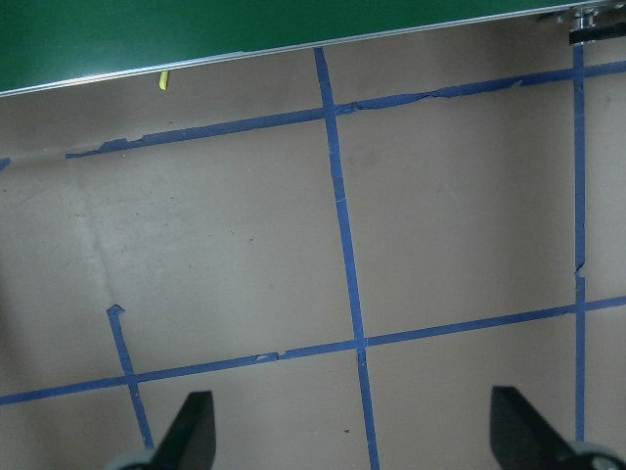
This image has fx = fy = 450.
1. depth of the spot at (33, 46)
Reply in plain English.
It's roughly 13.2 inches from the lens.
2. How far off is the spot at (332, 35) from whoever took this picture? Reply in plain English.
Depth: 13.5 inches.
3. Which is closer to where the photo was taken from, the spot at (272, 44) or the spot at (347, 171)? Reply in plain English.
I'd say the spot at (272, 44).
